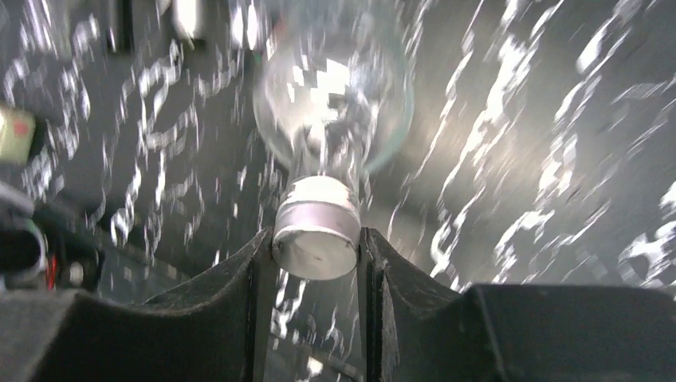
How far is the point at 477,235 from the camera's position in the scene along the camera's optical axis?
29.5 centimetres

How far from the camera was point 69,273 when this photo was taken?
414 millimetres

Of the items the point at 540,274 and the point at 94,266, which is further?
the point at 94,266

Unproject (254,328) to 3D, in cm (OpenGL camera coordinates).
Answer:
(-2.3, -3.6, -9.4)

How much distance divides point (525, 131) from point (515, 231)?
0.273 feet

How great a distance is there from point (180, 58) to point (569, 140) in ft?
1.227

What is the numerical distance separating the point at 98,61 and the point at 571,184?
494 mm

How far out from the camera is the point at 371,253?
4.33 inches

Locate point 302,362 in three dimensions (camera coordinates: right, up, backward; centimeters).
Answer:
(-3.6, -17.0, -34.7)

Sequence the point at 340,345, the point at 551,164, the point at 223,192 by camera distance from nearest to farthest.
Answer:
the point at 551,164
the point at 340,345
the point at 223,192

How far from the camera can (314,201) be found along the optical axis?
0.408ft

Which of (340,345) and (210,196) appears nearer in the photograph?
(340,345)

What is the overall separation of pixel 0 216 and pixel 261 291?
0.497 m

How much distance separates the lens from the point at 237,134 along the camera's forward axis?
0.348 metres

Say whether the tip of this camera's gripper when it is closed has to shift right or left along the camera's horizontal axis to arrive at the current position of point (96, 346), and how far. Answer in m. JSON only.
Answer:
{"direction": "left", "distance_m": 0.018}

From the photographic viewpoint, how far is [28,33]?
0.412 metres

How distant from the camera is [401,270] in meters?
0.095

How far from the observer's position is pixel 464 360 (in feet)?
0.135

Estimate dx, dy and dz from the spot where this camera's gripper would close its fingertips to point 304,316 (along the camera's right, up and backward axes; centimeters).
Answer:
(-2.6, -10.3, -19.3)

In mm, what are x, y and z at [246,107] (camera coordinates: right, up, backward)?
(-91, 87, -344)

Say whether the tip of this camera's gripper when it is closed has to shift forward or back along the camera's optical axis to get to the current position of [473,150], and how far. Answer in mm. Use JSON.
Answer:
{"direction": "forward", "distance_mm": 142}

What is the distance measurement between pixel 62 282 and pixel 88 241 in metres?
0.065

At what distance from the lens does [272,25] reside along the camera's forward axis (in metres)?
0.331

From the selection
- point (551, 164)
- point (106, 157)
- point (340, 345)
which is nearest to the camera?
point (551, 164)

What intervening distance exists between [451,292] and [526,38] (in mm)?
275

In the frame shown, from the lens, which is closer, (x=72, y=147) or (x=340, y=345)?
(x=340, y=345)

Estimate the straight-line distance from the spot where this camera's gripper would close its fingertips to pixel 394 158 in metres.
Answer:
0.177
